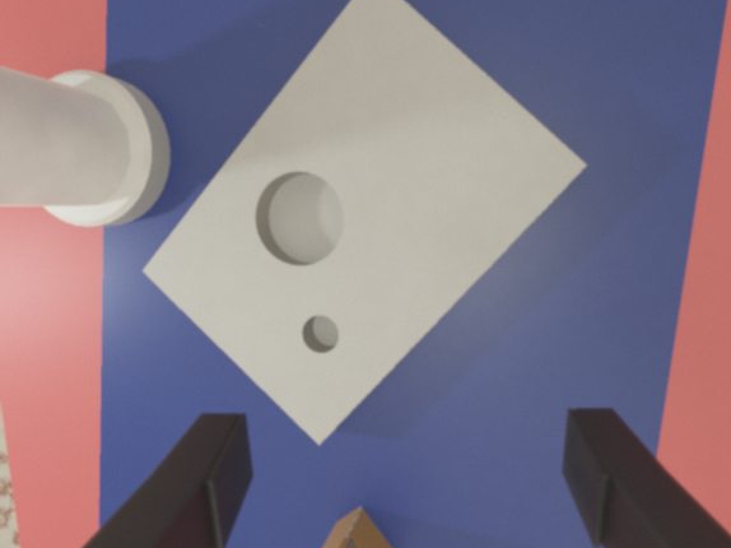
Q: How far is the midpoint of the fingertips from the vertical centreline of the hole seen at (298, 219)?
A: 4 in
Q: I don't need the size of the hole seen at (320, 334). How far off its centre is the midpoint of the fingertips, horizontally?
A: 3 in
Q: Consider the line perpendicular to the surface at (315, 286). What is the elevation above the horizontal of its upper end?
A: 90 deg
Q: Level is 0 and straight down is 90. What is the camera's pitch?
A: 73 deg
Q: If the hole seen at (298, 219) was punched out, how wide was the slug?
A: 2 in
